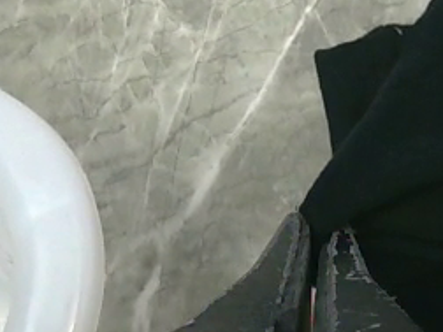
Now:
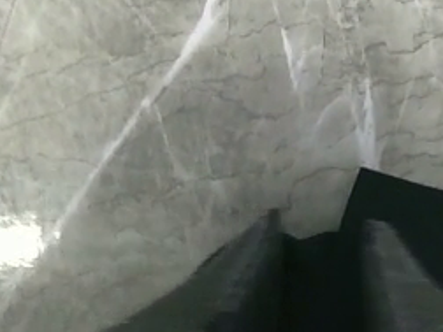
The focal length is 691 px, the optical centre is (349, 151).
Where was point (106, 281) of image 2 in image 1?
[297, 126]
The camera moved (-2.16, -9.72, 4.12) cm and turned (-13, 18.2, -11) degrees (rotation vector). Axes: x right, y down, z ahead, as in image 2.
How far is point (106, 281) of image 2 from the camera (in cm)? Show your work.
Same point in image 1: (297, 126)
Lens distortion: small
With the camera's turn undone = (297, 126) rotated by (13, -18.2, 11) degrees = (80, -78)
Shift in y = -78 - 281 = -359 px
Pixels from centre = -78 - 151 = -229 px
Depth = (focal length * move down - pixels from centre * move ahead) / shift = (691 * (-9.72) - (-229) * 4.12) / (-359) = (-6716.52 - (-943.48)) / (-359) = -5773.04 / (-359) = 16.1 cm
